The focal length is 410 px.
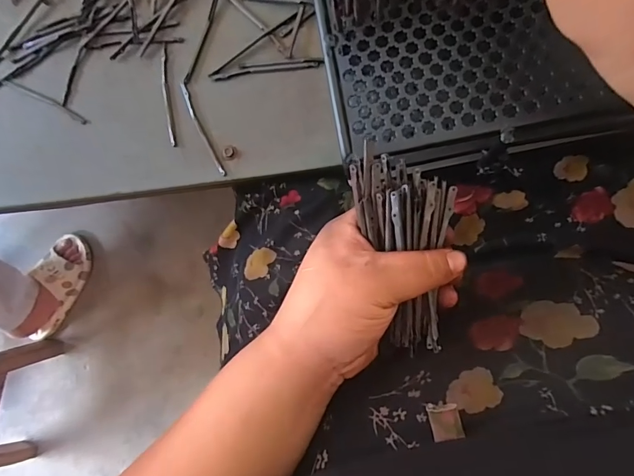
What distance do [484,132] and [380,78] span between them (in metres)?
0.072

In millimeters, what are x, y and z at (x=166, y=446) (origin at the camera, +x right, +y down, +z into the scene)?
(-88, 123, 243)

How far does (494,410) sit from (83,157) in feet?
1.306

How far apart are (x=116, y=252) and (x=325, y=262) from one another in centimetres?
85.1

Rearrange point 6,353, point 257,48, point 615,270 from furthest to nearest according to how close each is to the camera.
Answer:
point 6,353 → point 257,48 → point 615,270

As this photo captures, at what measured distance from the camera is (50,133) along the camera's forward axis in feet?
1.301

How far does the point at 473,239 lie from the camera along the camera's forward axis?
0.357 m

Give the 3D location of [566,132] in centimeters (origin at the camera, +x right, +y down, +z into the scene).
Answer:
(15.1, -6.4, 25.0)

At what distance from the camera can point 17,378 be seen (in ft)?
2.939

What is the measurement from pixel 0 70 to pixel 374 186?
0.412 m

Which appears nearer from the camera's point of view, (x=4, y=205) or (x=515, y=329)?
(x=515, y=329)

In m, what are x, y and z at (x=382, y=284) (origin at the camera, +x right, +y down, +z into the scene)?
(0.035, 0.025, 0.221)

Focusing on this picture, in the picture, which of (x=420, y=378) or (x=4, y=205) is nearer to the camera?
(x=420, y=378)

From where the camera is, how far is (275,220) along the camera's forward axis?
1.261 ft

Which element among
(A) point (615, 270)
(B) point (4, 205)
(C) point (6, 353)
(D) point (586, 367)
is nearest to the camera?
(D) point (586, 367)

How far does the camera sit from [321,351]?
0.225 meters

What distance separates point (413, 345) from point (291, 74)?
253 mm

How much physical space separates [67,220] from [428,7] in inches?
37.51

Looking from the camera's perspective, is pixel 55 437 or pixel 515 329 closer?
pixel 515 329

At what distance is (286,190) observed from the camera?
1.256 feet

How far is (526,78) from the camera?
0.248 metres

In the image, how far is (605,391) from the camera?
21.3cm

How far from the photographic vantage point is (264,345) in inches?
9.20
